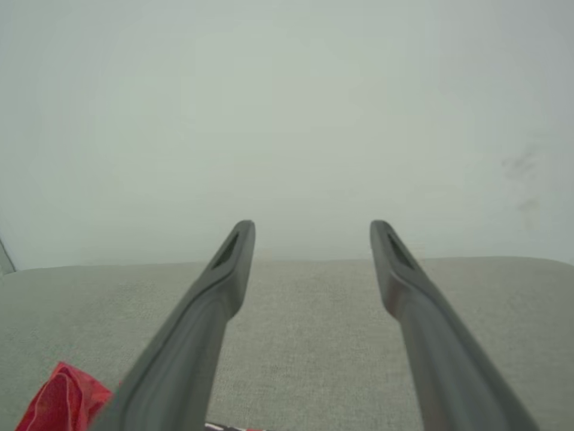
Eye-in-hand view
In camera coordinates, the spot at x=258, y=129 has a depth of 24.6 inches.
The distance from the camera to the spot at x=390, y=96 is 21.6 inches.
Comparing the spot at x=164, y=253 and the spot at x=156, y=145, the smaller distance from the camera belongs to the spot at x=156, y=145.
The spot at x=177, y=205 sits 28.9 inches from the camera.
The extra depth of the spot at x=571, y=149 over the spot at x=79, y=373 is 9.5 inches.
